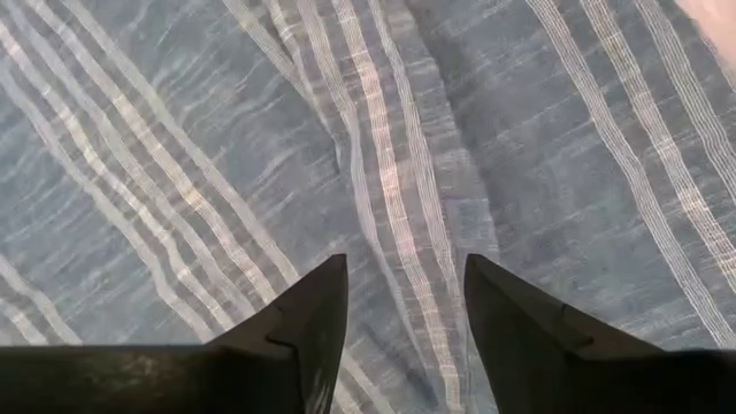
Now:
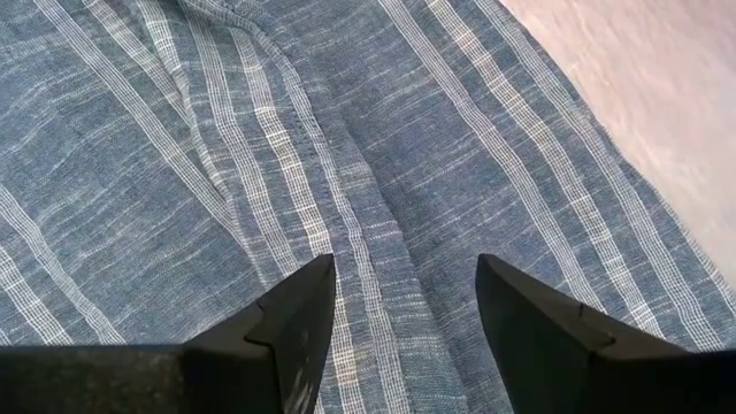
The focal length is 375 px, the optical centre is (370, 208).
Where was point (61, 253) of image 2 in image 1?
[172, 109]
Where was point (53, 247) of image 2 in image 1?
[166, 105]
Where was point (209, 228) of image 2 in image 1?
[280, 83]
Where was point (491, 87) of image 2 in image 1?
out of view
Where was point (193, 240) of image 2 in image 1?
[268, 94]
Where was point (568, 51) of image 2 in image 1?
out of view
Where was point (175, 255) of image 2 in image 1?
[254, 107]
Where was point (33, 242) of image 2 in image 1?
[152, 101]
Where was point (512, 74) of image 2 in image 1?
out of view
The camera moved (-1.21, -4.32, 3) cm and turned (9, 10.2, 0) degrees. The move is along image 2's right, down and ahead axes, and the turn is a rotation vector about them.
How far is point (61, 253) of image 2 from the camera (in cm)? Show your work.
In image 1: (172, 109)
Lens distortion: small
With the camera's turn undone = (172, 109) rotated by (-9, -10.2, 0) degrees = (85, 162)
Disparity in y = 162 - 253 = -91 px
Pixels from centre = 162 - 208 = -46 px
Depth = (focal length * move down - pixels from centre * move ahead) / disparity = (375 * (-4.32) - (-46) * 3) / (-91) = (-1620 - (-138)) / (-91) = -1482 / (-91) = 16.3 cm
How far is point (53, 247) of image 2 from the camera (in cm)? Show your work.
In image 1: (166, 105)
Lens distortion: small
With the camera's turn undone = (166, 105) rotated by (-9, -10.2, 0) degrees = (78, 158)
Disparity in y = 158 - 247 = -89 px
Pixels from centre = 158 - 208 = -50 px
Depth = (focal length * move down - pixels from centre * move ahead) / disparity = (375 * (-4.32) - (-50) * 3) / (-89) = (-1620 - (-150)) / (-89) = -1470 / (-89) = 16.5 cm
